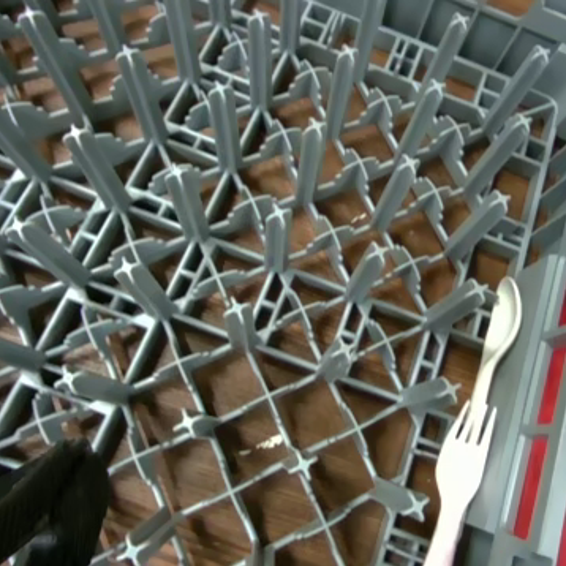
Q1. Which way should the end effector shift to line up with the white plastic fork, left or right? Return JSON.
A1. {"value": "right"}

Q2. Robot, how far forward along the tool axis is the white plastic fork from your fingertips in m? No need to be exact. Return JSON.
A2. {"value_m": 0.14}

